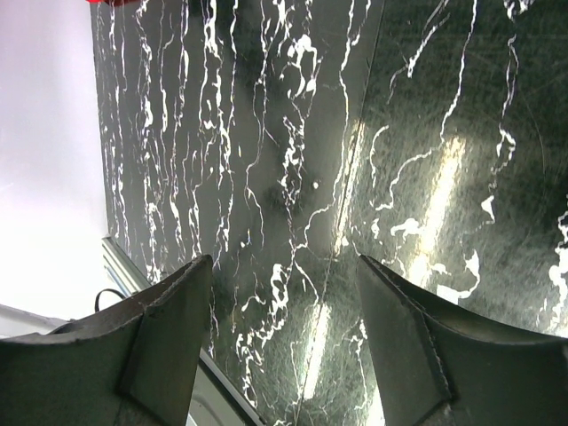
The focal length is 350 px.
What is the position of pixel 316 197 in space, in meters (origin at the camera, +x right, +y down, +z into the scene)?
(0.023, -0.015, 0.273)

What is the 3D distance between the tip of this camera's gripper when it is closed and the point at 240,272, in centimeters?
23.4

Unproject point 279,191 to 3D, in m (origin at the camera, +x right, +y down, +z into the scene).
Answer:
(-0.007, -0.022, 0.305)

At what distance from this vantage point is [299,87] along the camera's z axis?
0.870 ft

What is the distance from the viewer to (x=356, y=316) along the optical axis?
264 millimetres

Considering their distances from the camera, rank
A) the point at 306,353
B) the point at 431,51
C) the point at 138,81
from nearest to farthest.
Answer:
the point at 431,51, the point at 306,353, the point at 138,81

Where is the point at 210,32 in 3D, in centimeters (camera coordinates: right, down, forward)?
(-7.5, -18.1, 33.8)

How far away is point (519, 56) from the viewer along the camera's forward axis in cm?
16.0

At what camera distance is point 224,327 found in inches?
16.88

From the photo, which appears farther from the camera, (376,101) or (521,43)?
(376,101)

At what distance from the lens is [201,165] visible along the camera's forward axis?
398 mm

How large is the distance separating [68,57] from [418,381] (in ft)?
2.477

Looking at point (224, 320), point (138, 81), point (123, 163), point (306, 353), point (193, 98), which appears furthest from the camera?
point (123, 163)

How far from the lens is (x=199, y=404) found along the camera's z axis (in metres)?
0.525

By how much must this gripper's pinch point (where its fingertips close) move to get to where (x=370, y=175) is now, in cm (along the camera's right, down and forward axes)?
(5.7, -4.7, 8.3)

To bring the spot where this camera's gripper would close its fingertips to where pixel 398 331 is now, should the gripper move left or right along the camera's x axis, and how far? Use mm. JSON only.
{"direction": "right", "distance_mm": 33}

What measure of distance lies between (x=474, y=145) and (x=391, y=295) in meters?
0.121

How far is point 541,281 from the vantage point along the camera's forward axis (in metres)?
0.170

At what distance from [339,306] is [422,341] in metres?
0.201

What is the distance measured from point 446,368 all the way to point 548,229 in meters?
0.136

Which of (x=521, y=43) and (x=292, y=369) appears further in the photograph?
(x=292, y=369)

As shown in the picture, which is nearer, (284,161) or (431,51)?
(431,51)

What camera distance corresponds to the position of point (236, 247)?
0.373m

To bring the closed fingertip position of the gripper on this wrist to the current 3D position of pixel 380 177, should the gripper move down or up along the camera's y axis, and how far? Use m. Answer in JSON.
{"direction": "up", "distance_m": 0.045}

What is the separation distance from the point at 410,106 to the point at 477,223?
0.077 meters

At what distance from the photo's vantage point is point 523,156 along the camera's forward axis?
6.54 inches

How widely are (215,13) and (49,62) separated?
451 millimetres
